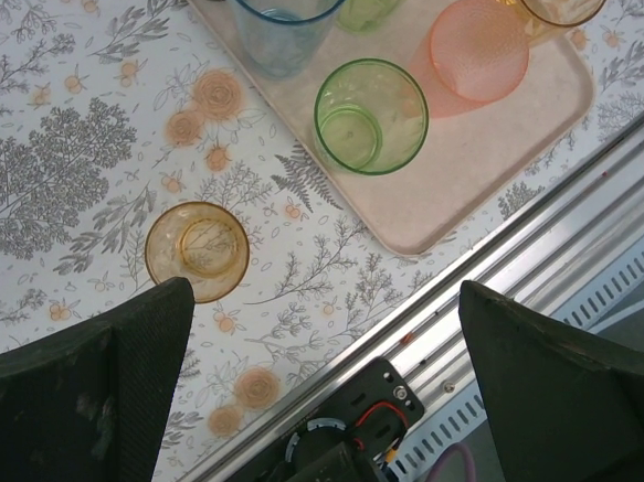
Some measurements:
farther from viewpoint the spot at pixel [359, 416] vs the spot at pixel [620, 392] = spot at pixel [359, 416]
the spot at pixel [148, 267] range from camera (millimeters) = 303
depth reading for the spot at pixel [268, 457] (millimeters) = 399
